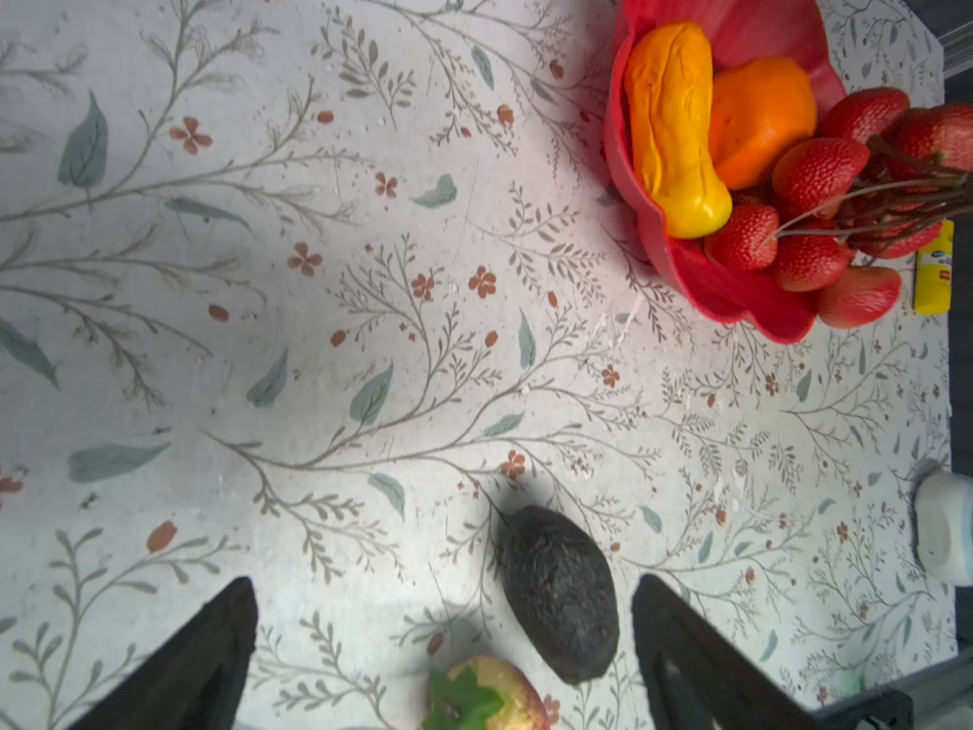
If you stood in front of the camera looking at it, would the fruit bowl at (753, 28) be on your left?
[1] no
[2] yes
[2] yes
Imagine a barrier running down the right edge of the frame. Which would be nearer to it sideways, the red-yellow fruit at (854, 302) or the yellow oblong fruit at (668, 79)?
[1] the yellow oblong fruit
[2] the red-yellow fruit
[2] the red-yellow fruit
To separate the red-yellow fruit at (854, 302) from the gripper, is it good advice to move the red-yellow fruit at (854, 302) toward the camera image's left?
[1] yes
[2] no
[2] no
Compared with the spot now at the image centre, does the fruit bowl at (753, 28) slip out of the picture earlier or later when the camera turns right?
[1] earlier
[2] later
[2] later
